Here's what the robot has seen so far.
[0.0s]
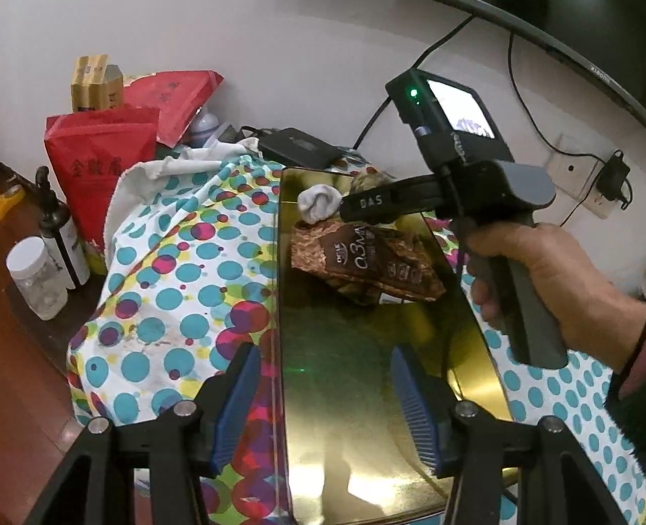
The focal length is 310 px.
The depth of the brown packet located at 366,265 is twenty-five centimetres.
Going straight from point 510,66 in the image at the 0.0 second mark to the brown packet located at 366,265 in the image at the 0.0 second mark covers thirty-eight centimetres.
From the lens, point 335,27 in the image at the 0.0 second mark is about thirty-eight centimetres away.
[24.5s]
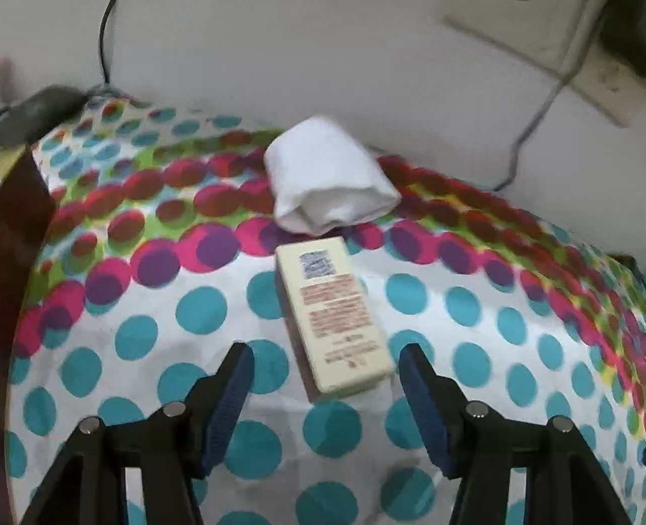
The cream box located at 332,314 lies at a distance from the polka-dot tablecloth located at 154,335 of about eight centimetres.
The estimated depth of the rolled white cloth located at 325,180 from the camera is fourteen centimetres.
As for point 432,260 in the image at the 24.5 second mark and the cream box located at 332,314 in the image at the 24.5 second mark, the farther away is point 432,260 in the image at the 24.5 second mark.
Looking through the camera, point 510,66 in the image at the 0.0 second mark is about thirty-two centimetres away.
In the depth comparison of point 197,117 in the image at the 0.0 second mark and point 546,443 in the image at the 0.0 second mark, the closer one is point 546,443 in the image at the 0.0 second mark.
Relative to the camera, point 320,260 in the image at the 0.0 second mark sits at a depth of twenty-four centimetres.
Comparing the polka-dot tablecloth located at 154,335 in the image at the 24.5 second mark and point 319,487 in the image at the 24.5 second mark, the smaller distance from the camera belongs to point 319,487 in the image at the 24.5 second mark.
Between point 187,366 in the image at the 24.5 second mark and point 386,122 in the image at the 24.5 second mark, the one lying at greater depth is point 386,122 in the image at the 24.5 second mark.
